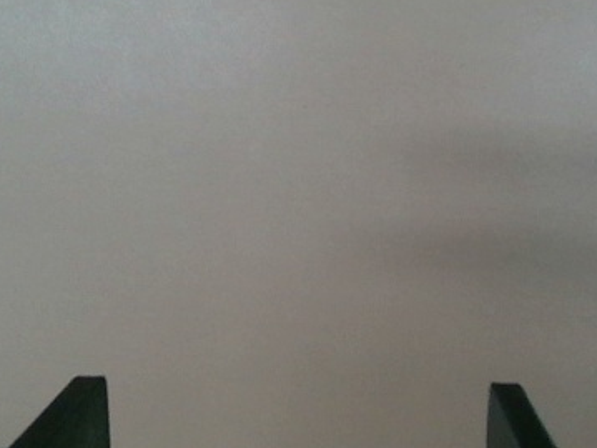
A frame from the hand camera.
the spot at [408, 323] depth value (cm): 63.5
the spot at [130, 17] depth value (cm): 58.1
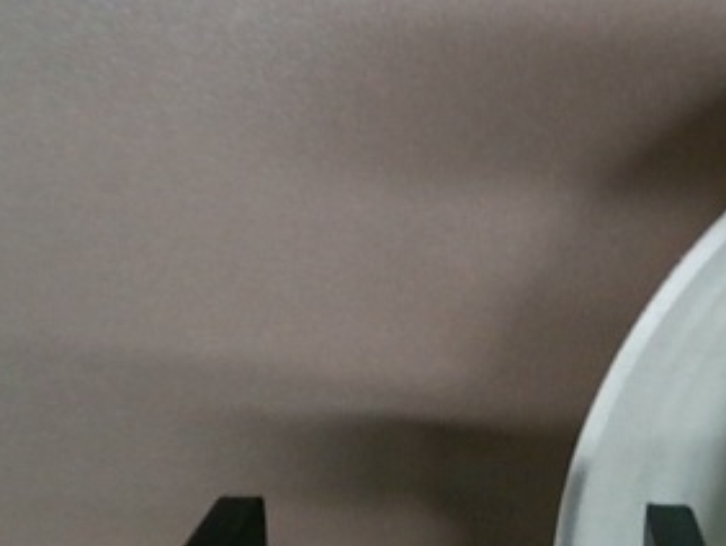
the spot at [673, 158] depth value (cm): 17.6
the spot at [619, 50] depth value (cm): 17.2
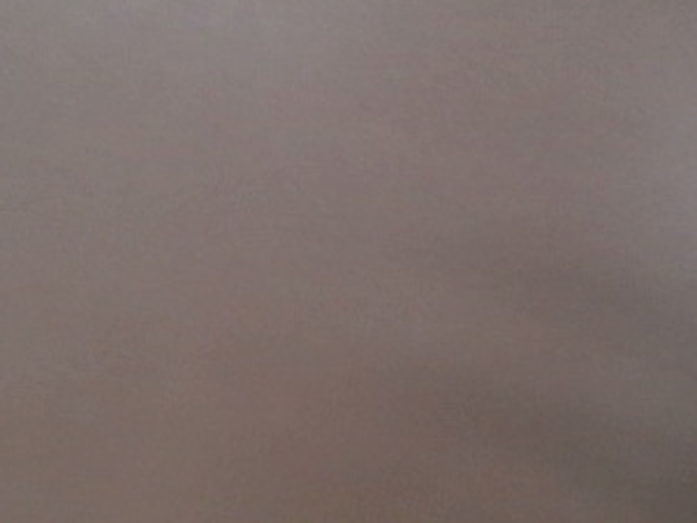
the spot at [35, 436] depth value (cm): 64.1
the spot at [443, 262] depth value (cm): 60.8
